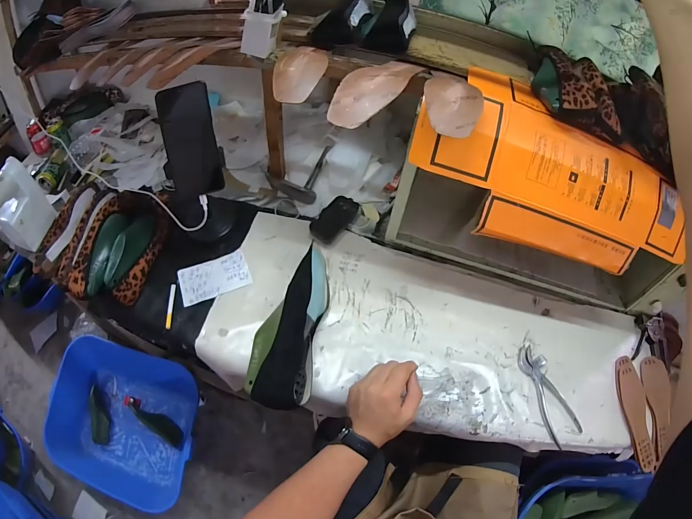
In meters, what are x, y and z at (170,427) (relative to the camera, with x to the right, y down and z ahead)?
(-0.628, 0.599, 1.019)

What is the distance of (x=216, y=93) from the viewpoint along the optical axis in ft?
2.73

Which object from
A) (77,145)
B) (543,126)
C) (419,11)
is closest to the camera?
(543,126)

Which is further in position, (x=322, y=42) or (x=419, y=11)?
(x=419, y=11)

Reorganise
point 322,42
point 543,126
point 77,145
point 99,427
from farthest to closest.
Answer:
point 99,427 > point 77,145 > point 322,42 > point 543,126

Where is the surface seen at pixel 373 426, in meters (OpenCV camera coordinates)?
(0.034, 0.223, 0.426)

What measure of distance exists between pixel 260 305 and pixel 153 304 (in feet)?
0.65

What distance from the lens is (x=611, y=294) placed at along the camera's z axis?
592 mm

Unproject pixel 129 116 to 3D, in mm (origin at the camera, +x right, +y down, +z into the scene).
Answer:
(-643, -412, 817)

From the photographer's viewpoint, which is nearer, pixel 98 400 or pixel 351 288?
pixel 351 288

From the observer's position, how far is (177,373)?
3.476ft

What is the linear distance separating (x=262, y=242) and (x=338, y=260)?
145mm

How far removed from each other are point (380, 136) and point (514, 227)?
0.36 m

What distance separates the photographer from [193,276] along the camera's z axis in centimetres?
57.8

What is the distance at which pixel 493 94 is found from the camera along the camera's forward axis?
0.42 metres

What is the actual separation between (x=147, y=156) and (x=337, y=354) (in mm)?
662

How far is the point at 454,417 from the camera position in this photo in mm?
469

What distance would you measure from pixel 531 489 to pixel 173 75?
1048 millimetres

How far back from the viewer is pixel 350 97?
384 millimetres

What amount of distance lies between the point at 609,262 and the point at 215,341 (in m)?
0.63

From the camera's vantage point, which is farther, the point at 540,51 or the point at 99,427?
the point at 99,427

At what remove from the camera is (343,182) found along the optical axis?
2.181ft

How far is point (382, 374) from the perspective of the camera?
0.45 meters
